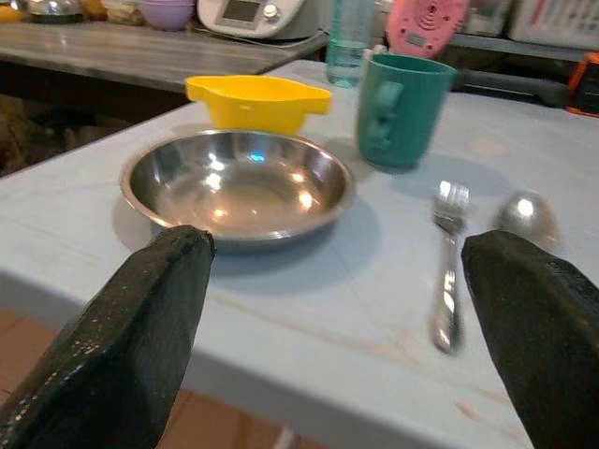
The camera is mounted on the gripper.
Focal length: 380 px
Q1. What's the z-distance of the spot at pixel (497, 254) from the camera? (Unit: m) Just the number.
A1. 0.09

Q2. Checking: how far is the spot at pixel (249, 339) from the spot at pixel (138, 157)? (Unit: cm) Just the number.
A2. 16

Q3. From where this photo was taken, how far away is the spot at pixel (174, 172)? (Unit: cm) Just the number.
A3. 29

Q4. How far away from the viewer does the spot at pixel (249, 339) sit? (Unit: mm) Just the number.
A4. 180

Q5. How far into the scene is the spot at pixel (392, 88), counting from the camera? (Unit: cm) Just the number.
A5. 31

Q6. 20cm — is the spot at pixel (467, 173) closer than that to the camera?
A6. Nope

